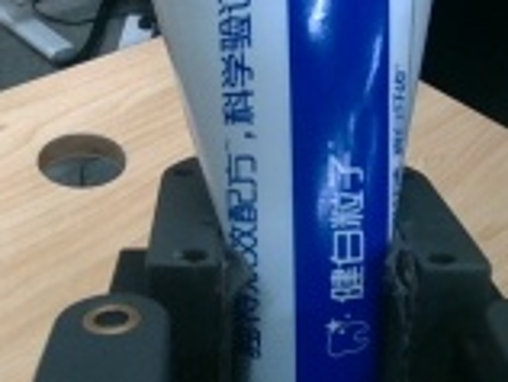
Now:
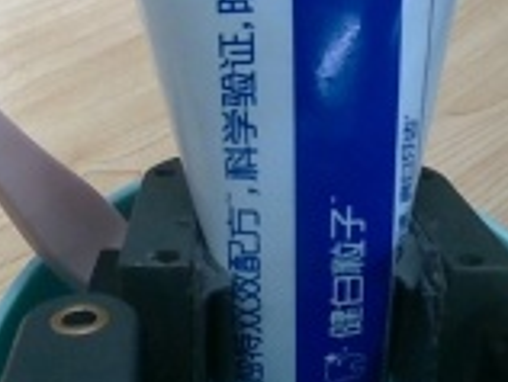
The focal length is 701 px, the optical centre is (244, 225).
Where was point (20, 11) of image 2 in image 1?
[23, 226]
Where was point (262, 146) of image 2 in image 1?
moved
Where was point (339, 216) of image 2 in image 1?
moved
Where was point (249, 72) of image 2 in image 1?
moved
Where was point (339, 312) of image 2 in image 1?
moved
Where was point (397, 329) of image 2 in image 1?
on the gripper
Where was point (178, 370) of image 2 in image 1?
on the gripper
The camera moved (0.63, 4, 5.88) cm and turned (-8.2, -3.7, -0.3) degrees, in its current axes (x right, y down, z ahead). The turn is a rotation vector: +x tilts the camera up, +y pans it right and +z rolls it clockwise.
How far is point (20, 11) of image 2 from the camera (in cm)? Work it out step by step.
In image 1: (23, 226)
Lens distortion: small
With the camera's turn undone = (23, 226) rotated by (8.2, 3.7, 0.3) degrees = (70, 125)
Disparity in y = 125 - 11 = 114 px
Pixels from centre = 125 - 225 = -100 px
Depth = (focal length × move down - pixels from centre × move ahead) / disparity = (701 × 4 - (-100) × 5.88) / 114 = (2804 - (-588)) / 114 = 3392 / 114 = 29.8 cm
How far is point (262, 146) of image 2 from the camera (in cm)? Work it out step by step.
In image 1: it moved, so can't triangulate
Depth by eye ≈ 7.5 cm
